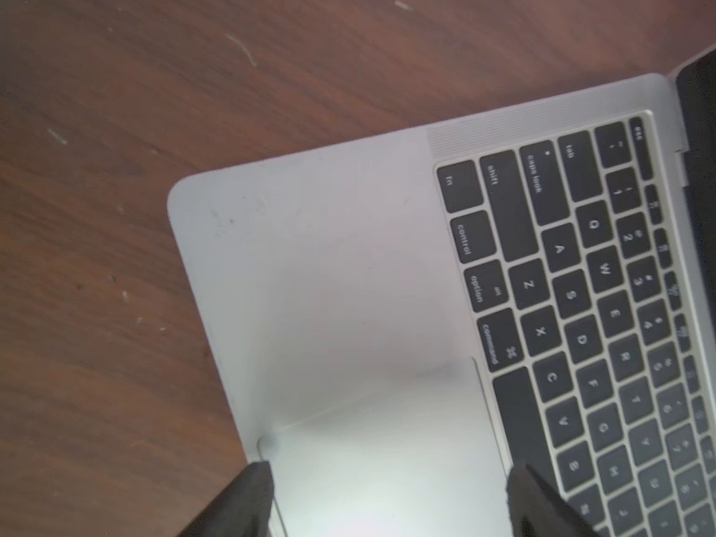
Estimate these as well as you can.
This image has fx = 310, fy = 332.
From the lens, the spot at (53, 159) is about 11.5 centimetres away.
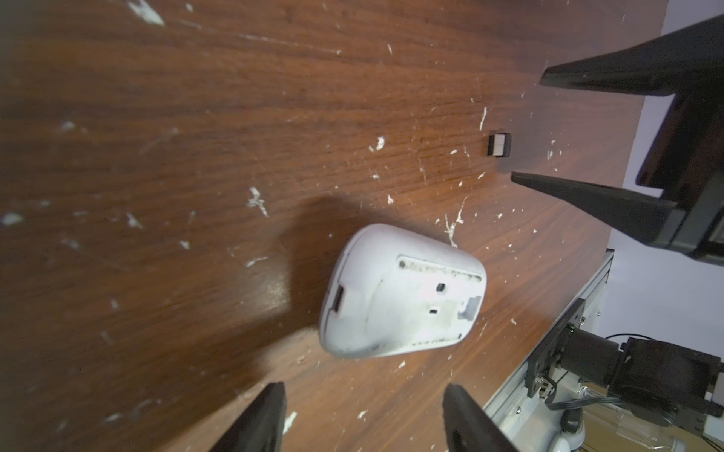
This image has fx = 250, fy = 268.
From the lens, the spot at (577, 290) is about 41.0 centimetres away.
